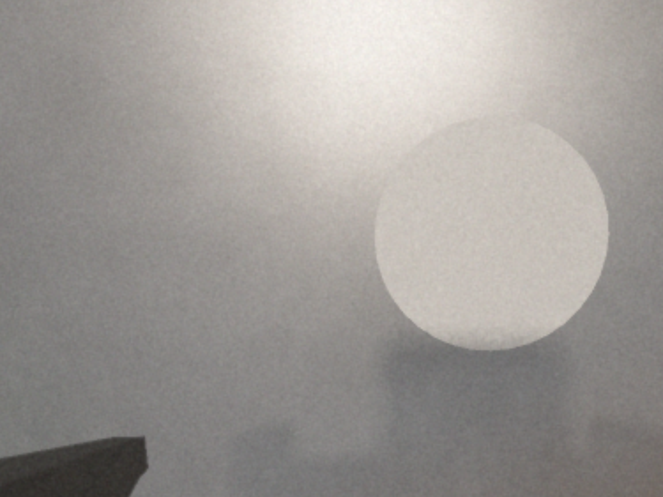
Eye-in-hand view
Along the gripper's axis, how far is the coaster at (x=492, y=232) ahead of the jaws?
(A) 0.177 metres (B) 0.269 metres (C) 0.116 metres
C
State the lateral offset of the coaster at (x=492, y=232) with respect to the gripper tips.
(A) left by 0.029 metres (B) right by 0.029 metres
B
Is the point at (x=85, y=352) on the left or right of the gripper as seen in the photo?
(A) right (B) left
B
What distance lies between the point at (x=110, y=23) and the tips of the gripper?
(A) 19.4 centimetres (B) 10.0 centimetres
A
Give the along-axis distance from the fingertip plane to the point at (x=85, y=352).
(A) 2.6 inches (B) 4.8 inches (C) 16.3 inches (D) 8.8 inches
B
